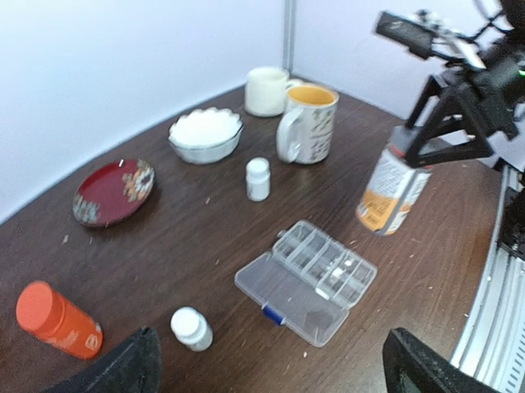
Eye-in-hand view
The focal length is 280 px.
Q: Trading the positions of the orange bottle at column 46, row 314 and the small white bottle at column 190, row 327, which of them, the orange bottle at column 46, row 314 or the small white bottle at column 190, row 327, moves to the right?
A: the orange bottle
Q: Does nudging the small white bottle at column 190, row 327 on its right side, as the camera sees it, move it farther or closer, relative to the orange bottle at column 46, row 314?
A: closer
